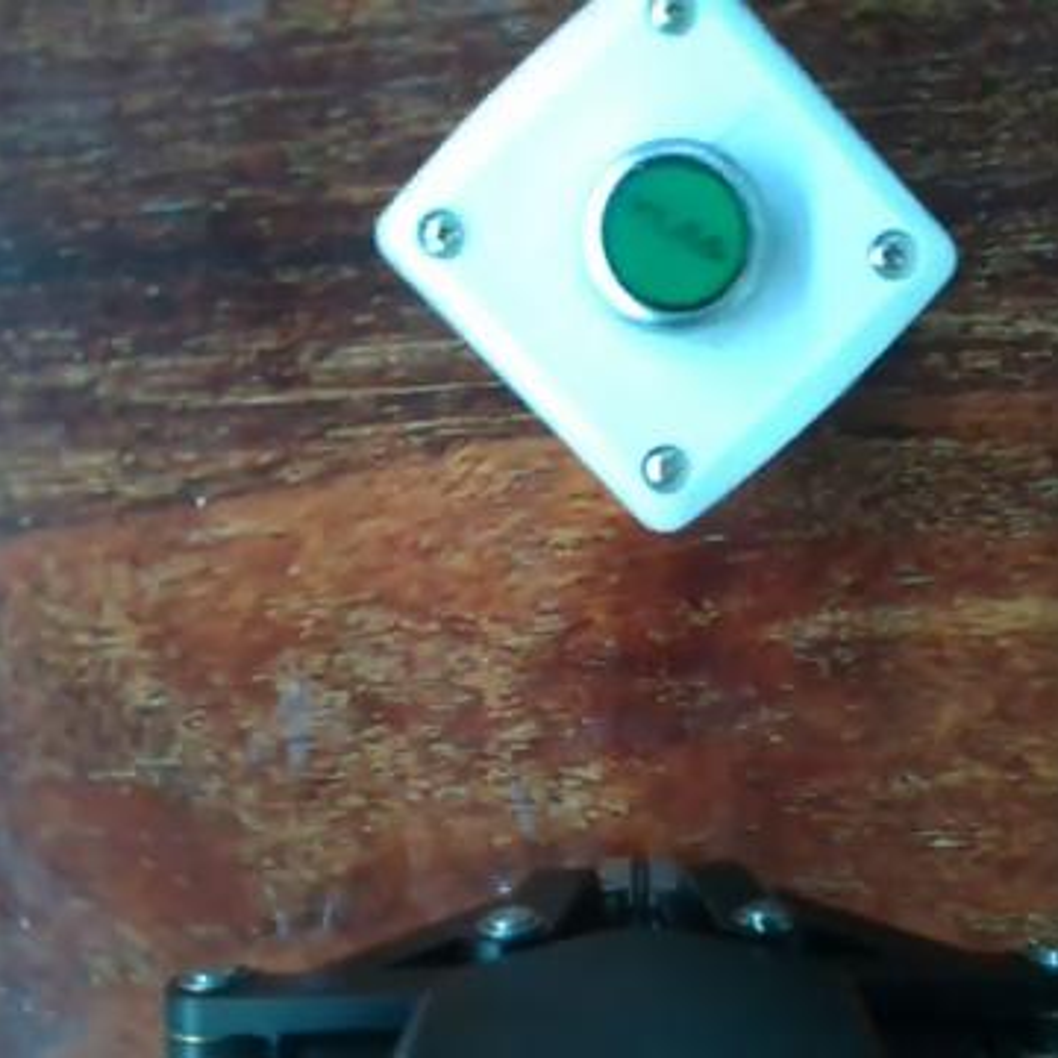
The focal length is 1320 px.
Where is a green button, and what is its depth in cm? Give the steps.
Position in the image: (674, 218)
Opposite edges: (675, 154), (675, 312)
Size in the image = 312 - 154 = 158 px
Physical size ~ 2.4 cm
Depth = focal length * physical size / size in the image = 1320 * 2.4 / 158 = 20.1 cm
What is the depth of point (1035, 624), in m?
0.301
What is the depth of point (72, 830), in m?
0.293
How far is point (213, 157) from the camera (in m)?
0.282
